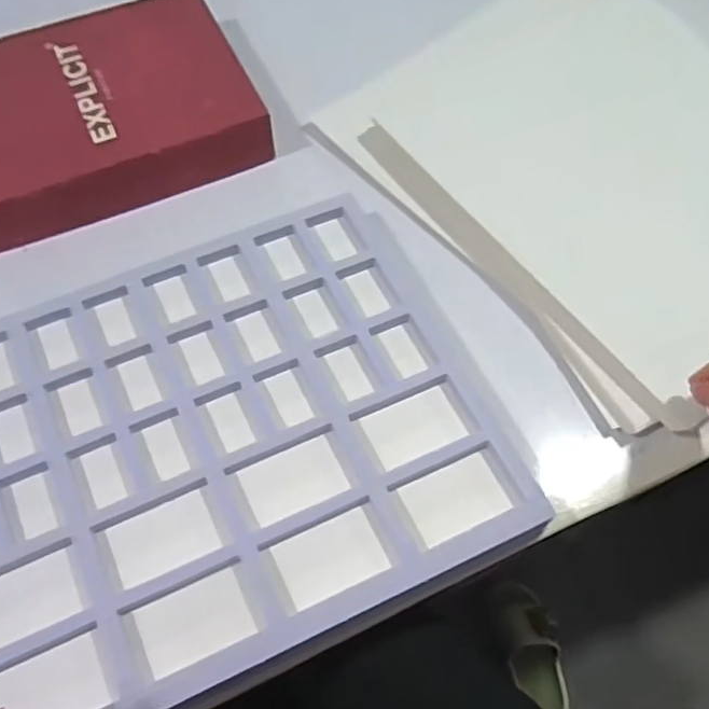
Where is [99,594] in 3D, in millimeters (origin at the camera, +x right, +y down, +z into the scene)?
(-181, 171, 433)

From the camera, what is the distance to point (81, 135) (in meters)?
0.646

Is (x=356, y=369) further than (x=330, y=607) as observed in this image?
Yes

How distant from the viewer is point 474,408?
50.4 cm

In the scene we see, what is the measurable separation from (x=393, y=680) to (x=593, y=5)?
801 millimetres

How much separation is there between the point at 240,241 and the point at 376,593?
13.09 inches

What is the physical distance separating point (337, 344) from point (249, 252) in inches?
5.09

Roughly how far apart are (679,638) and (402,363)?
3.118 ft

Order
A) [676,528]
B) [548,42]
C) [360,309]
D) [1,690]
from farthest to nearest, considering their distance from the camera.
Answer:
[676,528] > [548,42] > [360,309] > [1,690]

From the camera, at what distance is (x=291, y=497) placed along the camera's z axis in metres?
0.470

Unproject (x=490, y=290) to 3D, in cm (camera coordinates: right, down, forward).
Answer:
(12.9, -5.7, 61.4)

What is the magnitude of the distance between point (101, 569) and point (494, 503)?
29.2cm

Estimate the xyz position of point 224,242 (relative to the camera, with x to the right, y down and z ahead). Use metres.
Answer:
(-0.117, -0.096, 0.587)

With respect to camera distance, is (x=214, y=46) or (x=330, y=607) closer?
(x=330, y=607)

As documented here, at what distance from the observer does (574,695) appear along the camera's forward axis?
1.075 m

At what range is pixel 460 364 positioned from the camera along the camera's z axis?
525 millimetres

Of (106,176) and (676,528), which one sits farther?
(676,528)

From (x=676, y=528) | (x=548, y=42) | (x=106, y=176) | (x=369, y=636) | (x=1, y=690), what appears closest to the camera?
(x=1, y=690)

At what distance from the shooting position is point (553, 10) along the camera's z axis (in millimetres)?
843

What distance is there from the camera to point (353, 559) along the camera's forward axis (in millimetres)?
449

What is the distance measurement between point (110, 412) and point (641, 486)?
0.442 metres

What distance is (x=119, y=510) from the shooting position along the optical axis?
46.6cm

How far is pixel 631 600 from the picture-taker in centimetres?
112.9
